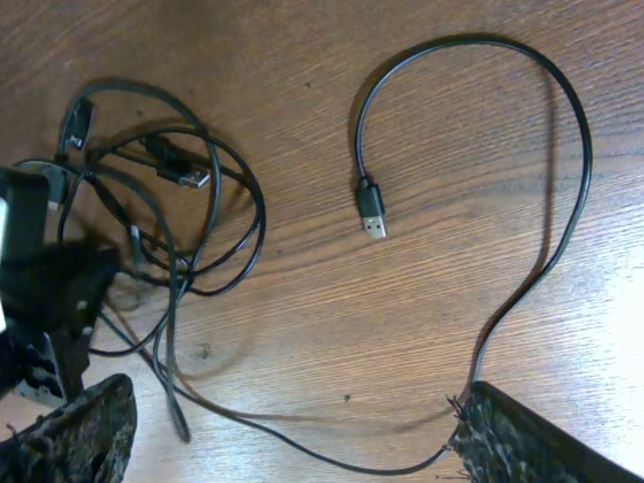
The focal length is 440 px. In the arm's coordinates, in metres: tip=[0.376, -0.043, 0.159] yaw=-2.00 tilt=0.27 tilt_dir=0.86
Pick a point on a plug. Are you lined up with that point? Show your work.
Plug: at (368, 195)
Going straight down, the gripper lands at: (380, 208)
Offset right in the picture ≈ -0.008 m
Offset up in the picture ≈ 0.007 m
Picture right, in the arm's axes = (cos(yaw), sin(yaw)) = (cos(-2.00), sin(-2.00)) = (-0.416, -0.909)
Picture up, in the arm's axes = (-sin(yaw), cos(yaw)) = (0.909, -0.416)
Move = offset right * picture right + offset up * picture up = -0.008 * (-0.416, -0.909) + 0.007 * (0.909, -0.416) = (0.010, 0.004) m
Goal = tip + move = (0.376, -0.043) + (0.010, 0.004) = (0.386, -0.039) m
Distance to move = sqrt(0.010^2 + 0.004^2) = 0.011 m
Lined up (within 0.02 m)? 0.011 < 0.02, so yes
